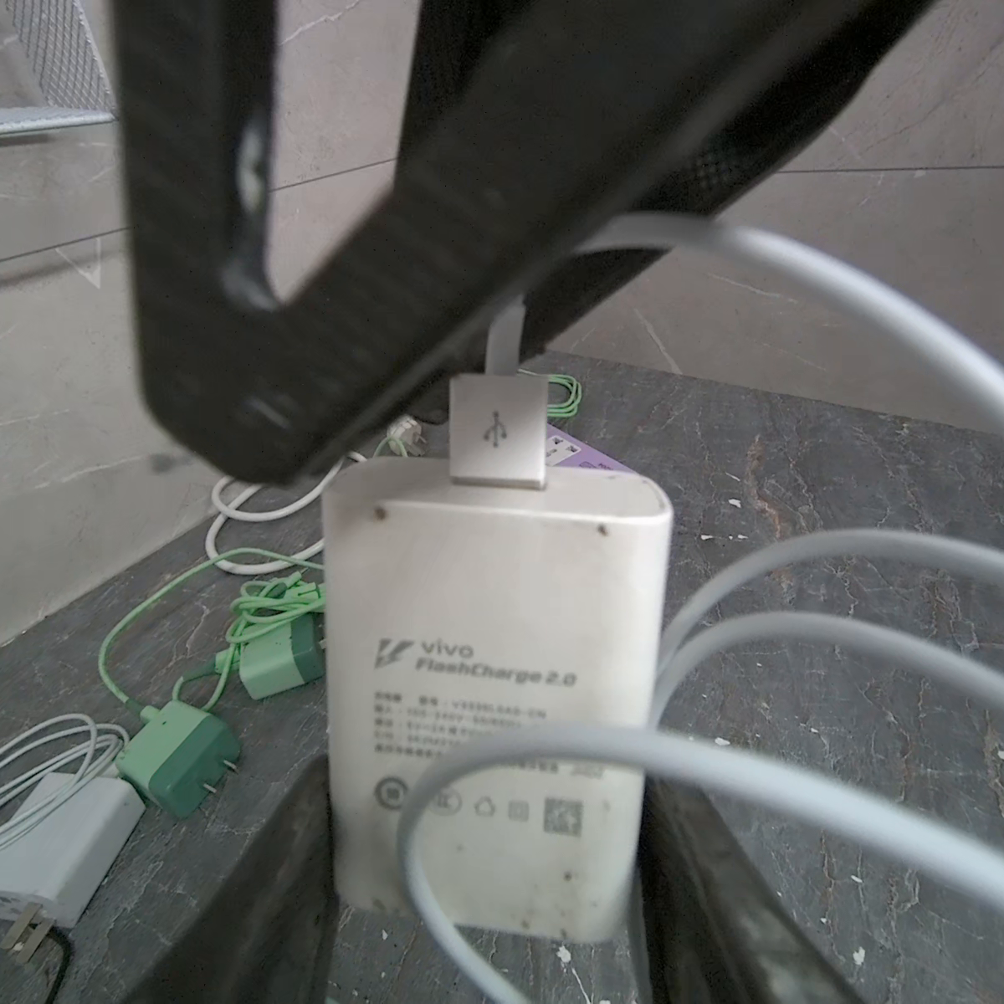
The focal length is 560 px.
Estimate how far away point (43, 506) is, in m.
0.438
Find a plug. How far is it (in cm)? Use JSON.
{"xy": [178, 755], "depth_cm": 28.9}
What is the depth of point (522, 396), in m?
0.074
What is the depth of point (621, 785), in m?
0.073
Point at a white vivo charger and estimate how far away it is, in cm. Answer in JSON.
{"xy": [50, 869], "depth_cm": 24.8}
